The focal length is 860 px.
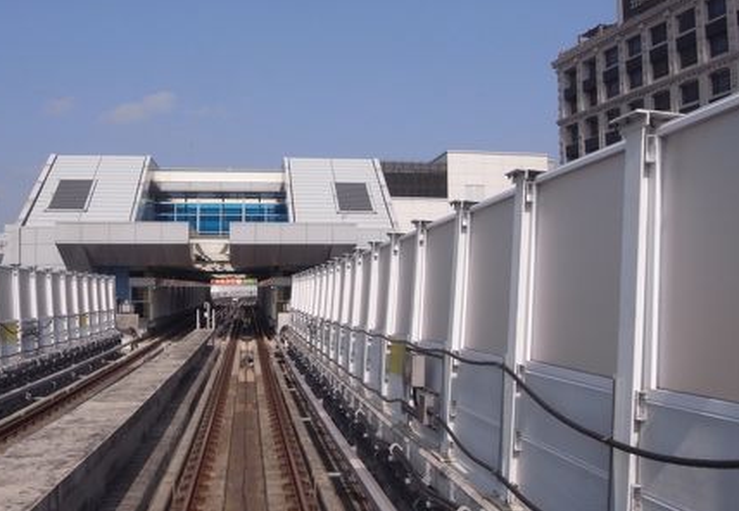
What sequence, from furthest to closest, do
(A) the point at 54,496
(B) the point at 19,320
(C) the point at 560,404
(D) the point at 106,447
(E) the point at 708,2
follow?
(E) the point at 708,2
(B) the point at 19,320
(D) the point at 106,447
(A) the point at 54,496
(C) the point at 560,404

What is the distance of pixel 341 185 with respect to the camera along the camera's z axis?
6362 centimetres

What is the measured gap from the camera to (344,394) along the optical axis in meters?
14.2

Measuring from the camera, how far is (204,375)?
99.6 ft

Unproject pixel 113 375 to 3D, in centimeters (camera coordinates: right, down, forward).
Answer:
(-845, 394, 2828)

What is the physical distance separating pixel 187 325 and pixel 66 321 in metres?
40.3

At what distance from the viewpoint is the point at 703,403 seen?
3.86 m

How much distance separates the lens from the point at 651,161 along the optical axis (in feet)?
14.6

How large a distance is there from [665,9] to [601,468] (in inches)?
2444

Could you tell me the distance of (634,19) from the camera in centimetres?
6453

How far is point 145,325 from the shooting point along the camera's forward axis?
166ft

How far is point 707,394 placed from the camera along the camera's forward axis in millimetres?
3910

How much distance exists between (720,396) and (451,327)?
4.38 metres

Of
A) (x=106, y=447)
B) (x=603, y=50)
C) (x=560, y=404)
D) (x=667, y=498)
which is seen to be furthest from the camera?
(x=603, y=50)

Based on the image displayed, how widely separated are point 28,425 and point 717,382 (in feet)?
53.8

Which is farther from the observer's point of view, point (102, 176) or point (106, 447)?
point (102, 176)

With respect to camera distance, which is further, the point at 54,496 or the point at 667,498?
the point at 54,496

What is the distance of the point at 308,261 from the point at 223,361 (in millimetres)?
12780

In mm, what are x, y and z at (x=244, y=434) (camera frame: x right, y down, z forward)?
(-2691, 3824, 18574)

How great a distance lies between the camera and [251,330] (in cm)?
6129

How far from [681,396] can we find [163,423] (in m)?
15.5

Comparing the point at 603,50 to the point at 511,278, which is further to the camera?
the point at 603,50

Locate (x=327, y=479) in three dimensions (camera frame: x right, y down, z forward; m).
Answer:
(-0.66, 3.44, 13.44)
